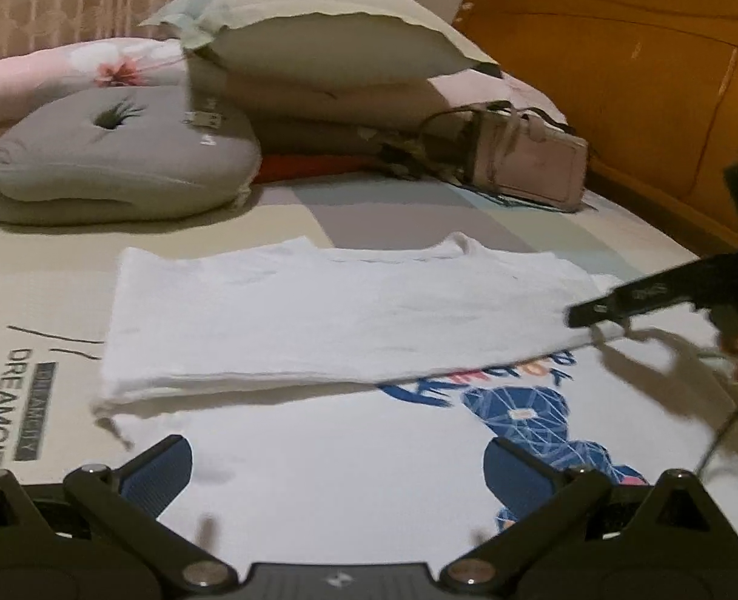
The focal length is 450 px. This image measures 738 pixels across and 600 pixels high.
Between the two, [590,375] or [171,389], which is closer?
[171,389]

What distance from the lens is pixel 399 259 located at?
0.38 m

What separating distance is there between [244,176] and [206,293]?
192 millimetres

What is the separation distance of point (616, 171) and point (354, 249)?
30.54 inches

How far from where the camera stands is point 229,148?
432 millimetres

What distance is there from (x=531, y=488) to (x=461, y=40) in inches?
24.72

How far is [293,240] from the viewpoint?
364 mm

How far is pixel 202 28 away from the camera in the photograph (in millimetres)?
393

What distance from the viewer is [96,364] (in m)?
0.21

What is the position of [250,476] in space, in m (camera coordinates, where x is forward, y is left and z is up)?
(0.173, 0.049, -0.073)

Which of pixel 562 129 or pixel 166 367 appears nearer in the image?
pixel 166 367

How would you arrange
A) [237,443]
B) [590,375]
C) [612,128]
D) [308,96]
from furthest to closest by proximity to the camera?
1. [612,128]
2. [308,96]
3. [590,375]
4. [237,443]

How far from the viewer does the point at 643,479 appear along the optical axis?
198mm

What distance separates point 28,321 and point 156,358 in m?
0.11

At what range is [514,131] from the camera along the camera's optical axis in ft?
2.12

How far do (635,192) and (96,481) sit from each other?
1.00m

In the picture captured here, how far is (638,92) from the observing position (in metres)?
0.80

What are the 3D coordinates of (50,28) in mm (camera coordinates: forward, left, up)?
(1447, 1464, 1338)

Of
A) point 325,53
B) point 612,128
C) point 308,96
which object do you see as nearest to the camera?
point 325,53

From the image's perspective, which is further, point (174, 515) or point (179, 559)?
point (174, 515)

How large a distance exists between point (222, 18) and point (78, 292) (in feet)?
1.05

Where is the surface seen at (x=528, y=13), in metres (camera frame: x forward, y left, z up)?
(1.133, -0.506, 0.894)

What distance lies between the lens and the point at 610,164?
89.5 centimetres
